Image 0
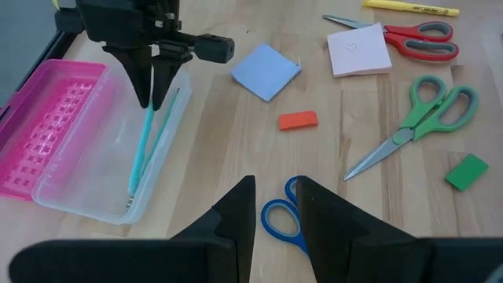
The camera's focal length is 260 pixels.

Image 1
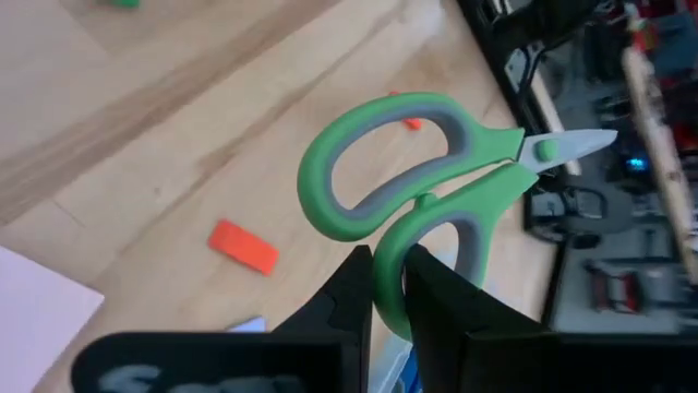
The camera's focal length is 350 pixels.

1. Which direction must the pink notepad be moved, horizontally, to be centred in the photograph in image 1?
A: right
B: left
A: right
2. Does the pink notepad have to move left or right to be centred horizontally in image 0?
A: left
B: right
A: left
